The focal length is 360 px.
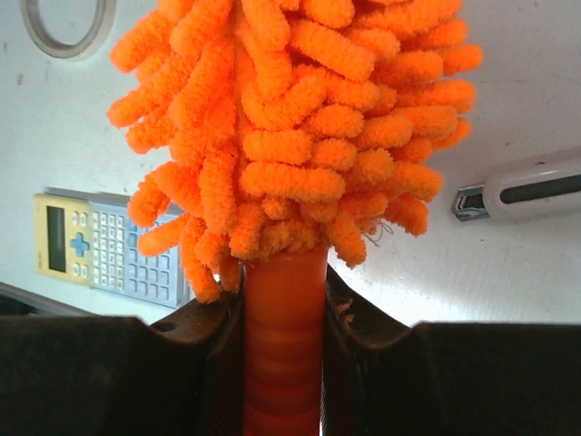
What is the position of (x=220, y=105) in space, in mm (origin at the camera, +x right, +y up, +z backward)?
(-16, 27, -84)

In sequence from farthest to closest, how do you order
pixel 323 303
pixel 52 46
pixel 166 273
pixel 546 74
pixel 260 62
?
pixel 52 46, pixel 166 273, pixel 546 74, pixel 323 303, pixel 260 62

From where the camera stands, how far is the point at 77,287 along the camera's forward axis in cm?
34.2

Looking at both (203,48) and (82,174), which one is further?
(82,174)

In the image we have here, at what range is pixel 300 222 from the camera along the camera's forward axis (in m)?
0.091

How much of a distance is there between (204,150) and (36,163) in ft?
1.110

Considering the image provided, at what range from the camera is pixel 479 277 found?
8.83 inches

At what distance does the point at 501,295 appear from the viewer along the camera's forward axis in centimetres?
22.1

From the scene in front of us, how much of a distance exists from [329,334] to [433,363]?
0.197ft

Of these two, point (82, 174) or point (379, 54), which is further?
point (82, 174)

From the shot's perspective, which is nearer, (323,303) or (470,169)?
(323,303)

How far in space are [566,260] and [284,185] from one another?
0.208 metres

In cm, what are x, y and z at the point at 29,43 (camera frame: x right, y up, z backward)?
(-23.4, 16.1, -32.1)

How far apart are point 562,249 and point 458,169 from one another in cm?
7.4

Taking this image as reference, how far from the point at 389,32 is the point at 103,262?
0.975ft

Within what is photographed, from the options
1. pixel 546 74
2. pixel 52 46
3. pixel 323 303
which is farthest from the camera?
pixel 52 46

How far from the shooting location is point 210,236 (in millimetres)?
90

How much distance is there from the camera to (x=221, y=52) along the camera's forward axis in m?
0.082

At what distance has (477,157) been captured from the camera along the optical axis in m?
0.216

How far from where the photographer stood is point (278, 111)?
0.262 ft

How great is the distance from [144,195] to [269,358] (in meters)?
0.056

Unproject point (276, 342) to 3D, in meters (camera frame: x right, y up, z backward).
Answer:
(-0.004, -0.033, -0.099)

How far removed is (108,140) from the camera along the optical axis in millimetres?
305
